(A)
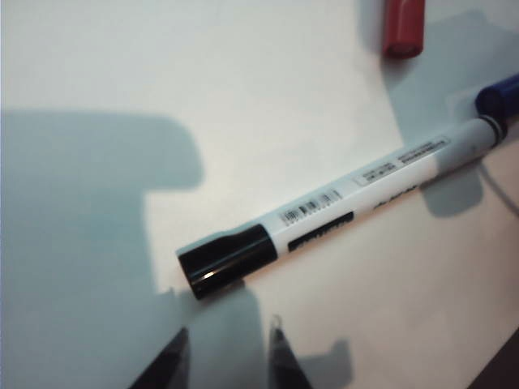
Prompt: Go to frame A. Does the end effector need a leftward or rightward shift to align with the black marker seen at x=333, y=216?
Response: right

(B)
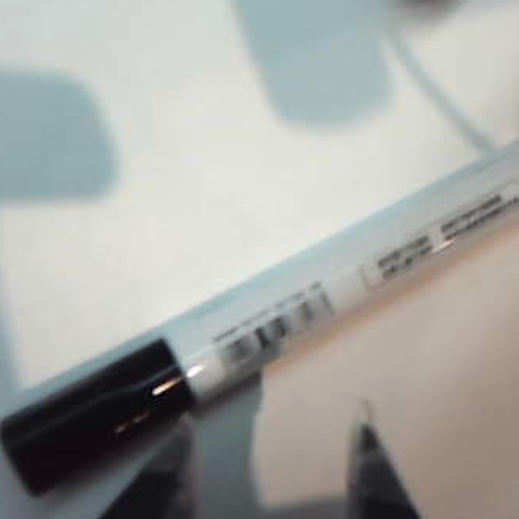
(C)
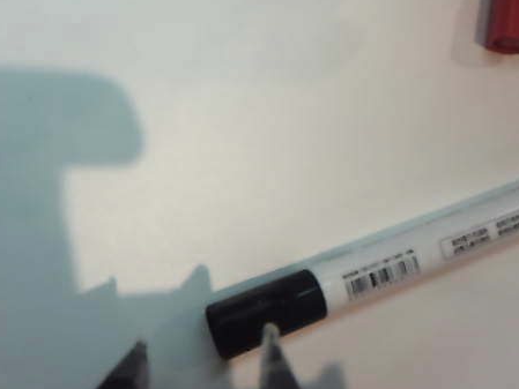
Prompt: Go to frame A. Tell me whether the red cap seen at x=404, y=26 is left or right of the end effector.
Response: right

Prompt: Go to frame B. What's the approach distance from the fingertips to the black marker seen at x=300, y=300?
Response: 5 cm

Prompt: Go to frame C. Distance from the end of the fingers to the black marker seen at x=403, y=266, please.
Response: 8 cm

